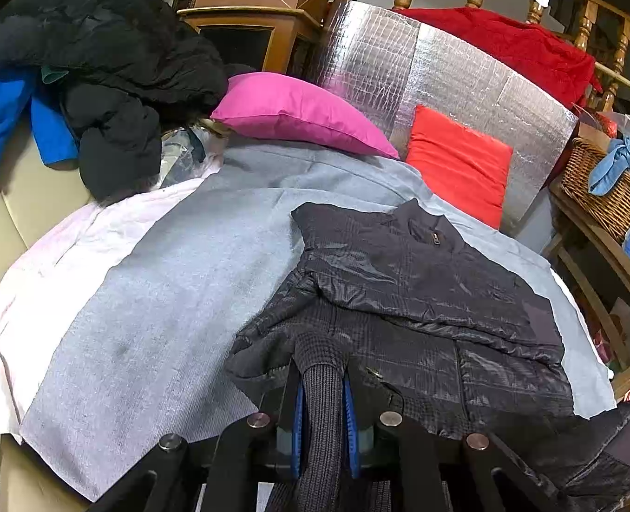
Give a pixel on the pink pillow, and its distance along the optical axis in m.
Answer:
(302, 110), 0.506 m

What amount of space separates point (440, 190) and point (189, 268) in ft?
2.700

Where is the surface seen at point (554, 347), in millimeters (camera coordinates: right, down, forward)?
(374, 127, 309)

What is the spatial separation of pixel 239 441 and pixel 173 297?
26.6cm

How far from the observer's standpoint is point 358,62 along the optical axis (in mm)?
874

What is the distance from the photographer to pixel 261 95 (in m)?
0.477

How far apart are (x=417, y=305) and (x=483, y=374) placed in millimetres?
120

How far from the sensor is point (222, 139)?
23.08 inches

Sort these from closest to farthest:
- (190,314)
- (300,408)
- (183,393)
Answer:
(300,408) → (183,393) → (190,314)

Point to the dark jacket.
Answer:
(418,292)

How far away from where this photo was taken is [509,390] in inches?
10.12

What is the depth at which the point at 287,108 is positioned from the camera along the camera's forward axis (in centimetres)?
49.0

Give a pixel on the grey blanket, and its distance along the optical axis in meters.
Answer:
[158, 297], 0.285 meters

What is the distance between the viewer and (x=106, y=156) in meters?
0.334

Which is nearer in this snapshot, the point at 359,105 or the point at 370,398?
the point at 370,398

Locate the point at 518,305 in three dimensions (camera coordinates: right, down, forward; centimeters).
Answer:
(33.0, 6.9, 37.0)

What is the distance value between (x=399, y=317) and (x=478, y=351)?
0.118 meters

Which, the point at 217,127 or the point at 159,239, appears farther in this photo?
the point at 217,127

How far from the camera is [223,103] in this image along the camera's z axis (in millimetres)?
463

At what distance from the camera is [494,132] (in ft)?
2.713
